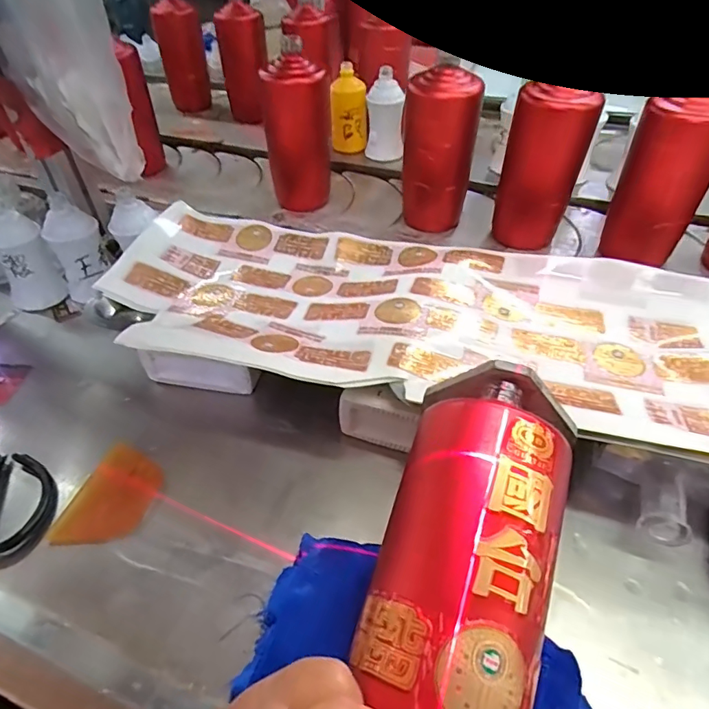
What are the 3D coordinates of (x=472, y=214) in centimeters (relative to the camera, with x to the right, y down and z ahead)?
(15.2, -18.0, 62.1)

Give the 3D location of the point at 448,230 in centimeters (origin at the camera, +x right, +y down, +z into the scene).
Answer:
(12.0, -15.7, 61.1)

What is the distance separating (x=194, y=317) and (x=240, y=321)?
45mm

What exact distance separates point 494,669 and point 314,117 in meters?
0.58

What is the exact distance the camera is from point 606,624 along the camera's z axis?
0.993 feet

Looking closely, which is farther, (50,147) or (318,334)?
(50,147)

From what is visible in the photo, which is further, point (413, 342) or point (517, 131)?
point (517, 131)

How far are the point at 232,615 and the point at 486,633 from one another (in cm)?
17.9

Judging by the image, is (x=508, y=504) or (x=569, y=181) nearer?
(x=508, y=504)

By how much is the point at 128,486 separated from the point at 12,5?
387 millimetres

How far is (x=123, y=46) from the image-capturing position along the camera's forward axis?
61.5 centimetres

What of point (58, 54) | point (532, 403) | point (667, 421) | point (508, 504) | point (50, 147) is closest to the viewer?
point (508, 504)

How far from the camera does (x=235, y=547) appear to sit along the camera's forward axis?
343mm

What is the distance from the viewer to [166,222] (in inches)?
20.55

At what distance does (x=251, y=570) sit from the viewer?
0.32m

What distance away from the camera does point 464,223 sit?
61.4 centimetres

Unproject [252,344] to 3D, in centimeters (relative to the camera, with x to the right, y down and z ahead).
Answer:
(-8.6, -0.8, 40.4)

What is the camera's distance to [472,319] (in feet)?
1.40

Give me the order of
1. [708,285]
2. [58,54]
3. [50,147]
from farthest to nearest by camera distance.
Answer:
[50,147] → [708,285] → [58,54]

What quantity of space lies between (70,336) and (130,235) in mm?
124

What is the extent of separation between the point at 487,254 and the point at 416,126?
0.17 metres

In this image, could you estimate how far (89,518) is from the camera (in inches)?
13.82

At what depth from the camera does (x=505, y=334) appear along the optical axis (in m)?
0.42
